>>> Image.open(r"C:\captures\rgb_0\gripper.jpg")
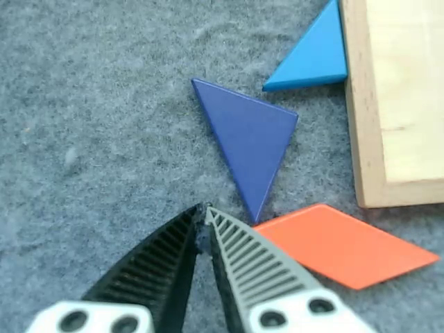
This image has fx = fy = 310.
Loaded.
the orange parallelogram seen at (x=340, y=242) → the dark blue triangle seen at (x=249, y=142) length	5.2cm.
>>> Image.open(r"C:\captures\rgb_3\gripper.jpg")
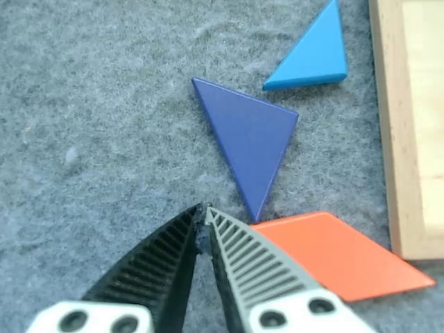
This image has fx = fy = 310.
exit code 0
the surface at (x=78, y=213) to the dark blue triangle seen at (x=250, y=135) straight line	8.4cm.
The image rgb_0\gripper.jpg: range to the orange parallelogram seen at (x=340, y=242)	12.0cm.
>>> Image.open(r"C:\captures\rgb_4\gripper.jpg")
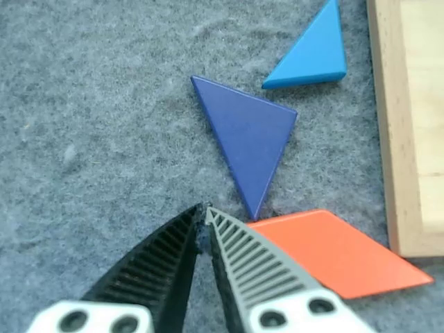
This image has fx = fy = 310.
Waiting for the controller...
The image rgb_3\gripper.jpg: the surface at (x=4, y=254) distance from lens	14.1cm.
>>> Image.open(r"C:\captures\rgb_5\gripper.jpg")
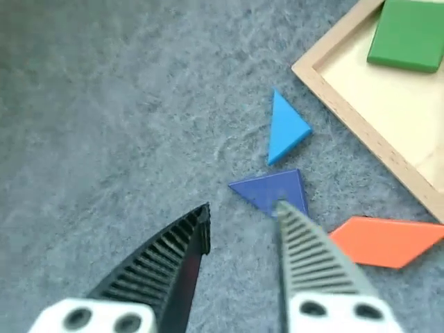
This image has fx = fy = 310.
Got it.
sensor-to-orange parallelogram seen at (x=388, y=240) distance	16.9cm.
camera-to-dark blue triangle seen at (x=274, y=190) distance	19.4cm.
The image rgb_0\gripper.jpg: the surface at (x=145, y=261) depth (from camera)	9.4cm.
